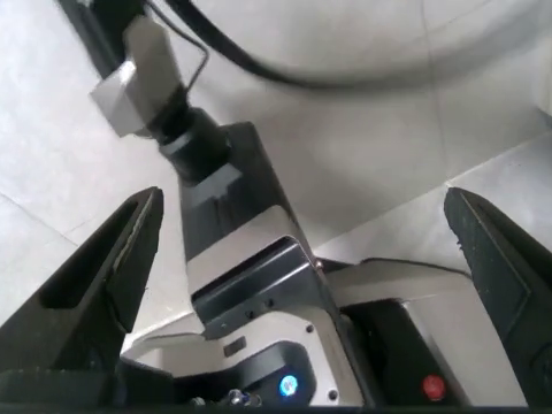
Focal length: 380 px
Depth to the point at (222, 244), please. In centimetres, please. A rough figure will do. 52
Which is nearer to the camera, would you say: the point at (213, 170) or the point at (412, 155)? point at (213, 170)
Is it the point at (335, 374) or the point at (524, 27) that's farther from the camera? point at (524, 27)
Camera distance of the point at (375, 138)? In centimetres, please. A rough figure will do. 77
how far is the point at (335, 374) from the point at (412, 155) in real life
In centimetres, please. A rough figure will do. 57
